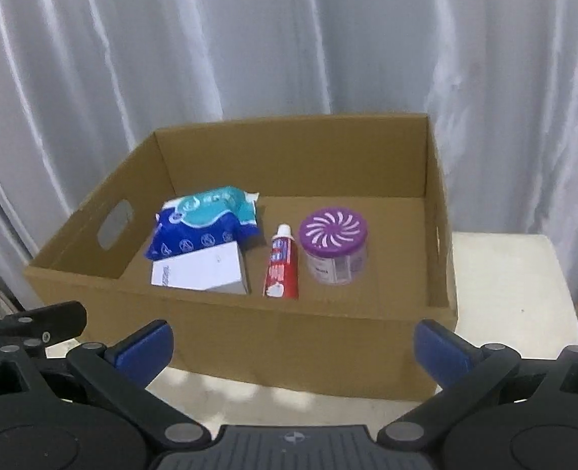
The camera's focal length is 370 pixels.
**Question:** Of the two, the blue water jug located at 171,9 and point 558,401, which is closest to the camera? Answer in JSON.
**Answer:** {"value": null}

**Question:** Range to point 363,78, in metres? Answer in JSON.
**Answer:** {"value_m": 0.475}

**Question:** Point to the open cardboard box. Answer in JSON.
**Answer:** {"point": [298, 337]}

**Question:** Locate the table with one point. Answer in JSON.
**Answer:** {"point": [504, 283]}

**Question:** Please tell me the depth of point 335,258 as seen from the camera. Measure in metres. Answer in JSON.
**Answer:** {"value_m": 0.333}

